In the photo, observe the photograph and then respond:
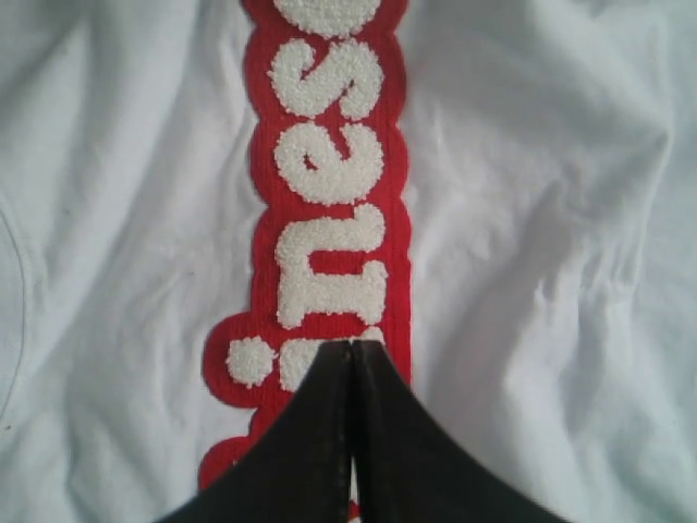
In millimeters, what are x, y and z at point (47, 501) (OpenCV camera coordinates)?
(-109, 97, 197)

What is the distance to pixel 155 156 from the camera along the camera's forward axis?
0.681 ft

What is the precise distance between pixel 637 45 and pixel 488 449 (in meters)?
0.18

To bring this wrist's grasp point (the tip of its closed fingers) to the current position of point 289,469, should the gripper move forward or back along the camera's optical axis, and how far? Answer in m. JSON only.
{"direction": "back", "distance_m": 0.050}

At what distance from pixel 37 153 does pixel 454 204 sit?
0.530 ft

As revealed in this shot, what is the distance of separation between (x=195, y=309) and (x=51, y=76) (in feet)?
0.34

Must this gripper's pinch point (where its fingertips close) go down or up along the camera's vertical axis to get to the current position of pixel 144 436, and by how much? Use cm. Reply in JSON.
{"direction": "down", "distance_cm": 4.2}

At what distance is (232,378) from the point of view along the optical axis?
0.21 metres

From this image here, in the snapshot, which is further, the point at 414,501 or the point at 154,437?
the point at 154,437

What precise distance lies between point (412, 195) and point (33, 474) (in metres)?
0.18

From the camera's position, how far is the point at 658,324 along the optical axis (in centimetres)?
22.7

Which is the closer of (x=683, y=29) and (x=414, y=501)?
(x=414, y=501)

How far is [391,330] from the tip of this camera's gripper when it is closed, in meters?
0.10

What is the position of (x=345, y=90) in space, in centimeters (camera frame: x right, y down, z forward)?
(0.0, -5.9, 21.8)

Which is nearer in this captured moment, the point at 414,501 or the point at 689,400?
the point at 414,501

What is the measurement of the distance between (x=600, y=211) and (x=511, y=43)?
0.252ft

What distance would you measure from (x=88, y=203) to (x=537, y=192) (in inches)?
6.94

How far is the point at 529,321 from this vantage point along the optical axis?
216 mm

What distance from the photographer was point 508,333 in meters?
0.21

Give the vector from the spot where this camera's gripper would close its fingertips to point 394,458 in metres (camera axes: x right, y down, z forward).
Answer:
(0.005, -0.002, -0.047)

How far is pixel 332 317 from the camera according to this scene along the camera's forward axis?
211 millimetres

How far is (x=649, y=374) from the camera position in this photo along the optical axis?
225 millimetres

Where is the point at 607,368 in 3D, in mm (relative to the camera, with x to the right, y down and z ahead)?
(106, 53, 219)

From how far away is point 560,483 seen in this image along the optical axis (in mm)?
212

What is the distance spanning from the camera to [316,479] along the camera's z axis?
0.219 ft
